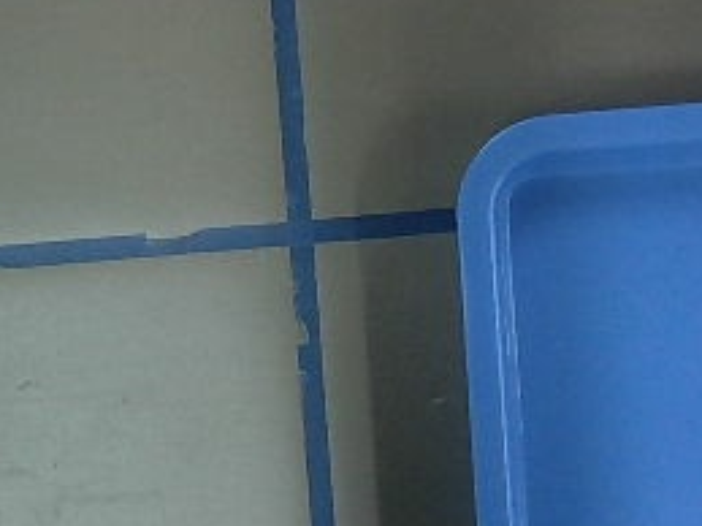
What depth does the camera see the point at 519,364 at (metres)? about 0.534 metres
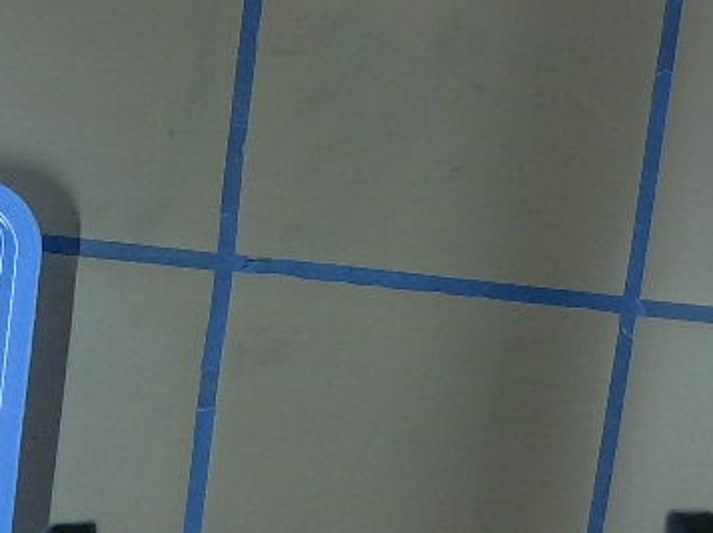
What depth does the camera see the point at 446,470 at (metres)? about 0.558 metres
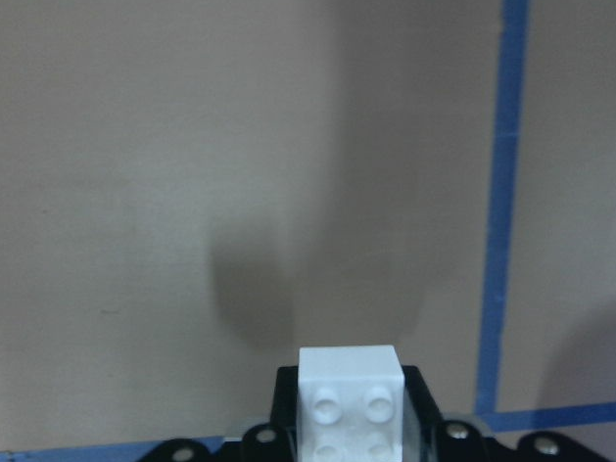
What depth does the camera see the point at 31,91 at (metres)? about 0.154 metres
